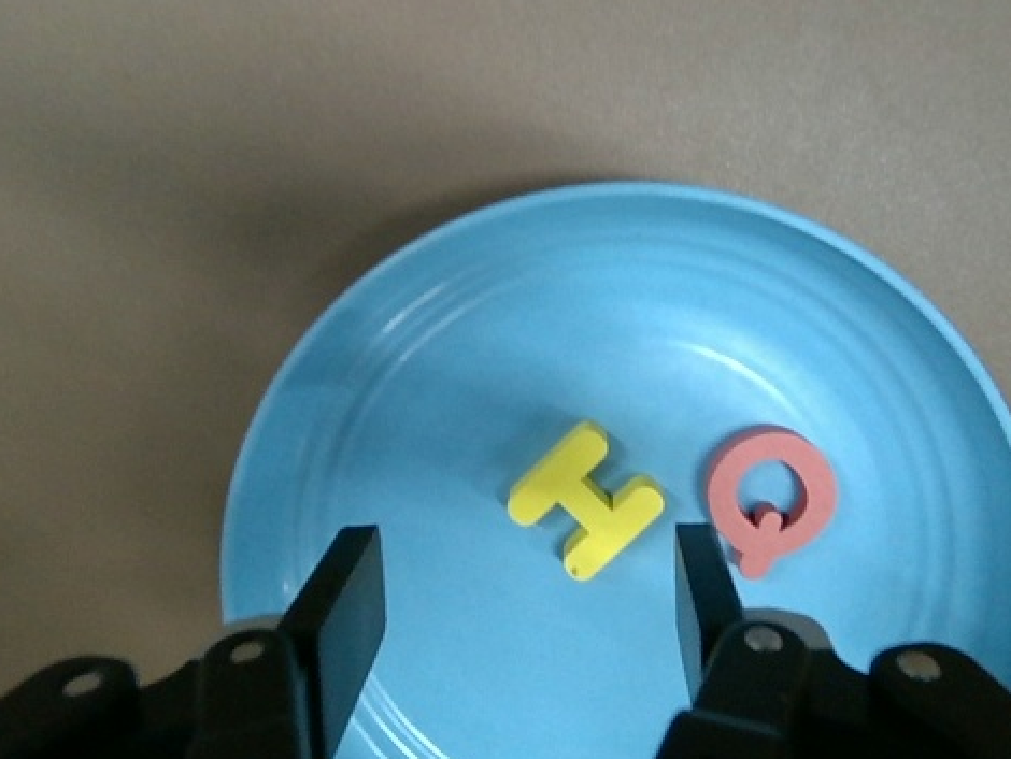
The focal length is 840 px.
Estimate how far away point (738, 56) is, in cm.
20.8
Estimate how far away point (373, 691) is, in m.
0.218
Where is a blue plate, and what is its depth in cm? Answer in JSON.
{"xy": [680, 317], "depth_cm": 20.8}
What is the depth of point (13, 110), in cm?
21.3
